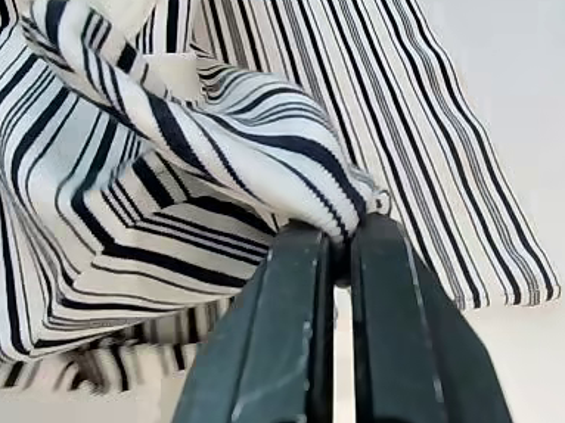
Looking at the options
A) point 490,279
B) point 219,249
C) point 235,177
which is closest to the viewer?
point 235,177

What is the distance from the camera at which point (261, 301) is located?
0.232 feet

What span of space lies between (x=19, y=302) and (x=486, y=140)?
0.769ft

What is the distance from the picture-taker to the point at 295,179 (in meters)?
0.093

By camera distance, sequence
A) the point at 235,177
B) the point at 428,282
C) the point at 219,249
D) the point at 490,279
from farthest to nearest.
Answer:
the point at 490,279, the point at 219,249, the point at 235,177, the point at 428,282

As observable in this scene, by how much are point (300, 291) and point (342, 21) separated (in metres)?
0.246

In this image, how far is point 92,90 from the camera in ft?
0.345

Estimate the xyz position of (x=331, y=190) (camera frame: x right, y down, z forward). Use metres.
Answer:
(0.010, -0.004, 0.092)

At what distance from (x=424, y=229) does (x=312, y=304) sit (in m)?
0.167

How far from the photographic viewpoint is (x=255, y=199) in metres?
0.096

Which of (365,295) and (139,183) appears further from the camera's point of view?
(139,183)

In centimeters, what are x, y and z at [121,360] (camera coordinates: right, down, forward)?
(-5.6, 5.2, 17.1)

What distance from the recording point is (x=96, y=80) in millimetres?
102

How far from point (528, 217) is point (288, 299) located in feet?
0.699

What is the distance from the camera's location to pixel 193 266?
0.436 feet

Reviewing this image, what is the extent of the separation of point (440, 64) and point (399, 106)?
51mm

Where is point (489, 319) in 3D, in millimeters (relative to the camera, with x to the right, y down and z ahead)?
(99, 52, 207)

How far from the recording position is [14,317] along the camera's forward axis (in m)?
0.154

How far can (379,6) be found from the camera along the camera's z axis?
28.6 cm

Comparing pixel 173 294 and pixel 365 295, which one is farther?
pixel 173 294

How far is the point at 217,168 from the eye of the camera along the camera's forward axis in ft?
0.320

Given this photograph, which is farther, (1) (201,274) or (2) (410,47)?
(2) (410,47)
